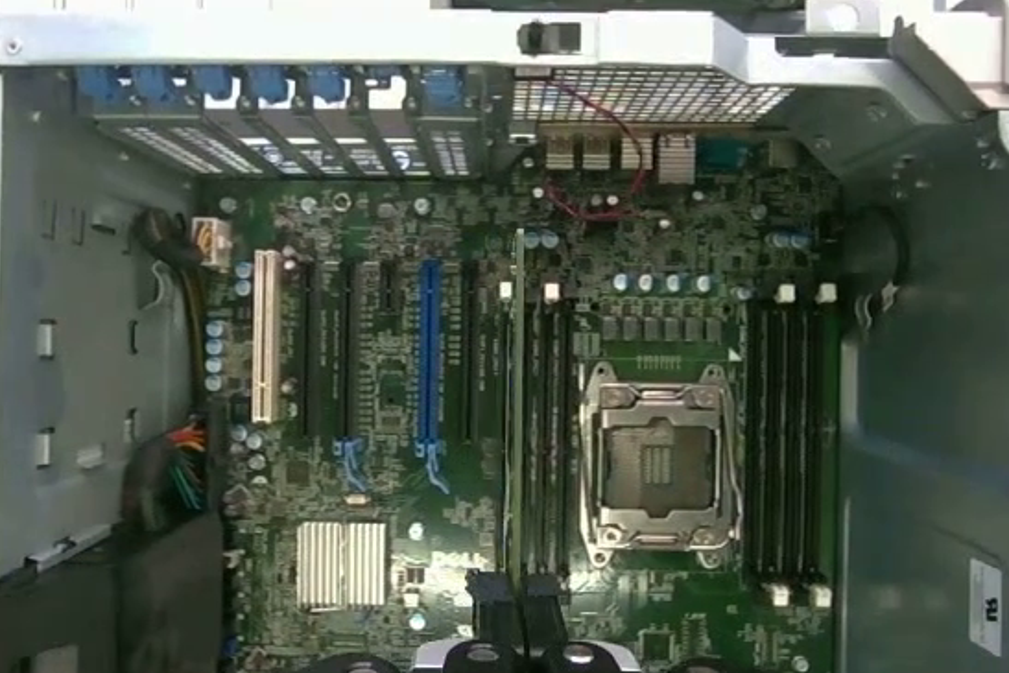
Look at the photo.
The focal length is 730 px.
**Question:** The CPU socket at (657, 491) — how wide is it in reality (millimeters)? Leave out the unit.
**Answer:** 77

**Question:** Camera-to-motherboard at (476, 373) range (millimeters)? Leave out the unit.
**Answer:** 369

